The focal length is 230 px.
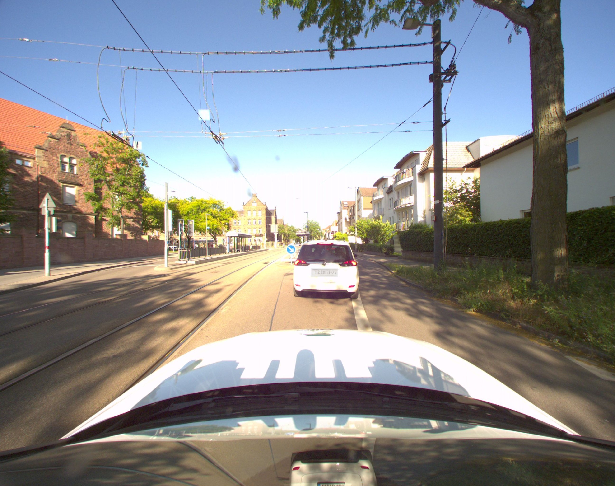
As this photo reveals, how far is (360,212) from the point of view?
51.0 metres

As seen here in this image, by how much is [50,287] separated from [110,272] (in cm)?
489

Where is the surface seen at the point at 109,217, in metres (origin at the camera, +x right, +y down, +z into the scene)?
(-27.56, -3.24, 31.41)

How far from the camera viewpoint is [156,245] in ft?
106

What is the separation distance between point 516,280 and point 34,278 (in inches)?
722

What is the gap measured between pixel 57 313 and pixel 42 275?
9721 mm

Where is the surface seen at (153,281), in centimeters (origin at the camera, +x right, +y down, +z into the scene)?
(-689, 172, 1004)

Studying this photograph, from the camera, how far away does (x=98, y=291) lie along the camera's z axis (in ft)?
27.3

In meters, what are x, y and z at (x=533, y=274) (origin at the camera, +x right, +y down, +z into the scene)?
(4.55, 0.67, 4.71)

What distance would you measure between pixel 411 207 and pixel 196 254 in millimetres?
23480

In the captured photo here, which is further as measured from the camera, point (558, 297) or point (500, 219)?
point (500, 219)

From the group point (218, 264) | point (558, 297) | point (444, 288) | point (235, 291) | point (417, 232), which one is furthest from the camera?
point (218, 264)

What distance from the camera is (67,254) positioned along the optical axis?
18403mm

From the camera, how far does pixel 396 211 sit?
30.5m

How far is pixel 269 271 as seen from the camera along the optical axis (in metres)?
12.5

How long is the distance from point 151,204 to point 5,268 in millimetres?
46826

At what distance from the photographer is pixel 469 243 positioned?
11.3m

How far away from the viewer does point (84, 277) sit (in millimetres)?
11947

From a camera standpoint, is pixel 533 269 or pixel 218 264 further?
pixel 218 264

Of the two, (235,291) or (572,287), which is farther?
(235,291)

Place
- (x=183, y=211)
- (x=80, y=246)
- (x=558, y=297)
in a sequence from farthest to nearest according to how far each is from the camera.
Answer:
1. (x=183, y=211)
2. (x=80, y=246)
3. (x=558, y=297)

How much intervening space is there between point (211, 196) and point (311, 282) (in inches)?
2292

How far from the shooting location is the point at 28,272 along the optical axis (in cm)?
1295
